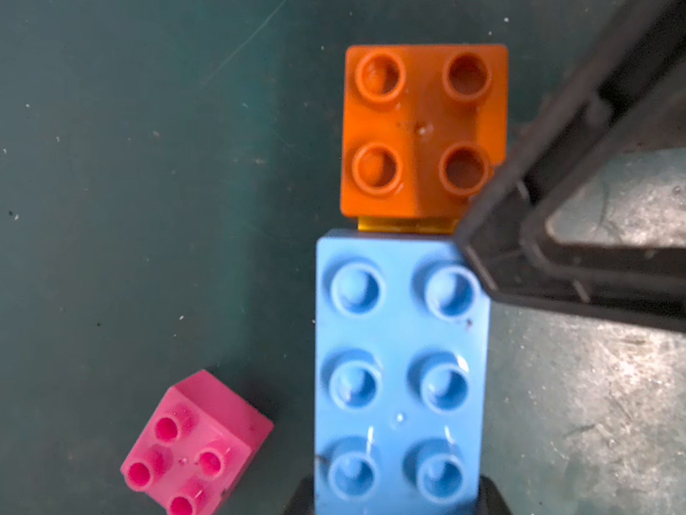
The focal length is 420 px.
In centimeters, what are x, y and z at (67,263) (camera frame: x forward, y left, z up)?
(15.8, 9.3, -0.2)

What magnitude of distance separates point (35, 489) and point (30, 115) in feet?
0.403

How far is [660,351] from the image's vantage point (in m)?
0.119

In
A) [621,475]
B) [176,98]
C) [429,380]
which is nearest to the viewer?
[429,380]

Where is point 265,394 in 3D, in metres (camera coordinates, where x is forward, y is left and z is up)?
(0.144, 0.025, -0.043)

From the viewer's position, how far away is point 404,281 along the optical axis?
0.079 metres

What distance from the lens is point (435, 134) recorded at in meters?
0.085

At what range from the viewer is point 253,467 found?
0.479ft

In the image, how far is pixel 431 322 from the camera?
79 millimetres

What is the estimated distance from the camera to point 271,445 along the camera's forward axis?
14.4cm

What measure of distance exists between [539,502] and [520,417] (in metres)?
0.027

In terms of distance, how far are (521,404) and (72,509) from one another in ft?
0.526

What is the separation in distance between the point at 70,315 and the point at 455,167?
0.142 m

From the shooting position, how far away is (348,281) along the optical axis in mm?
81

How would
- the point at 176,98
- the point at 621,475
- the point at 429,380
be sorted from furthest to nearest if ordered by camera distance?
the point at 176,98 → the point at 621,475 → the point at 429,380

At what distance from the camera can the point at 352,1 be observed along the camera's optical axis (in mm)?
135

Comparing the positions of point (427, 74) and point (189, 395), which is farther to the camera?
point (189, 395)

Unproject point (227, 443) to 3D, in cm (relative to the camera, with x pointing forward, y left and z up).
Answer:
(13.0, 3.3, -5.2)

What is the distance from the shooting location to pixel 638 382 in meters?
0.120

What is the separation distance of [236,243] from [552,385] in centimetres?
11.1

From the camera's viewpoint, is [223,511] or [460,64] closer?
[460,64]

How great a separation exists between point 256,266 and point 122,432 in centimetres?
7.3

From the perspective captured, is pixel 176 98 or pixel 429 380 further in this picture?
pixel 176 98
